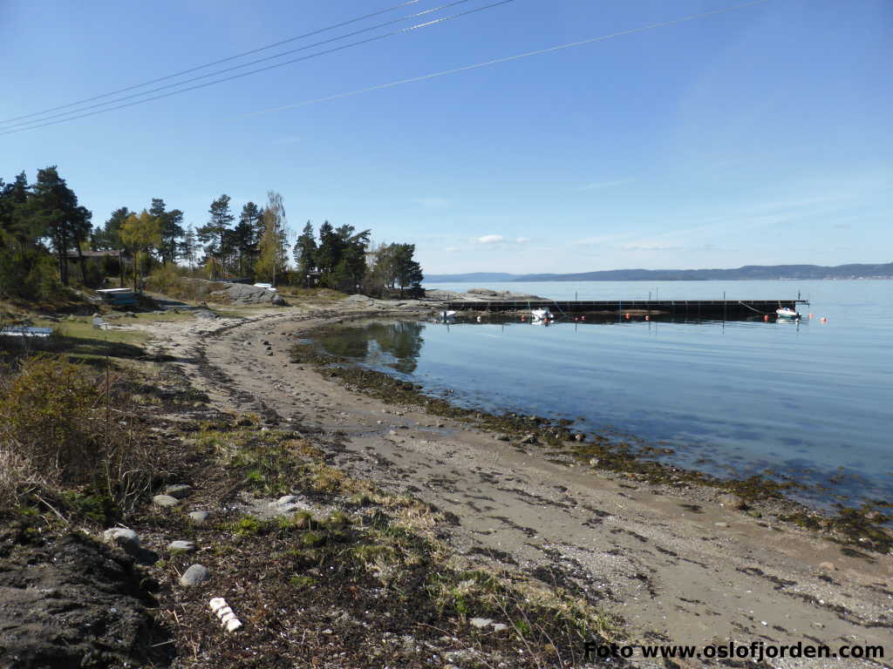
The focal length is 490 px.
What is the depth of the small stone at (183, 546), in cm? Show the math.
Edges: (167, 546), (195, 546)
Real span: about 34.6 cm
Span in the image = 195 - 167 = 28 px
Depth = focal length * real span / span in the image = 490 * 34.6 / 28 = 605.5 cm
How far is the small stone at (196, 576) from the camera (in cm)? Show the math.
Edges: (180, 576), (209, 576)
Real span: about 31.8 cm
Span in the image = 209 - 180 = 29 px
Depth = focal length * real span / span in the image = 490 * 31.8 / 29 = 537.3 cm
